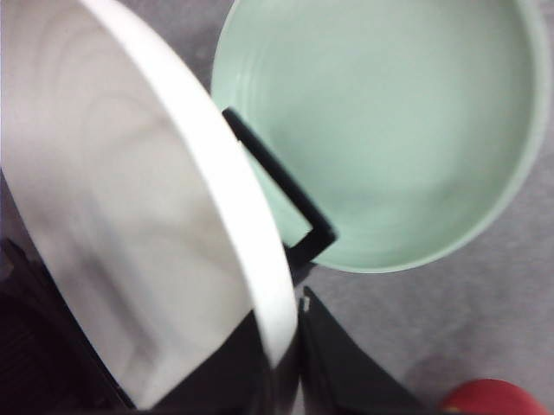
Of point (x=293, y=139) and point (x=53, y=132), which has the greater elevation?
point (x=53, y=132)
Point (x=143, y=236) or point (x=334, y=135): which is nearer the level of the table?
point (x=334, y=135)
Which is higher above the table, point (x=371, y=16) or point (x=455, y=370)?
point (x=371, y=16)
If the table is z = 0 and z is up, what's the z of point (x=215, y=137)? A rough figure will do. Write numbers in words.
twenty-one centimetres
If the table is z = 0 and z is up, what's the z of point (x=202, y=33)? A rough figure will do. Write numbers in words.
zero centimetres
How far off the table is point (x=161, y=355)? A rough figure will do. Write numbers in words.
seven centimetres
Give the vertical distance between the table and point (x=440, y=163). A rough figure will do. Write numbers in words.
ten centimetres
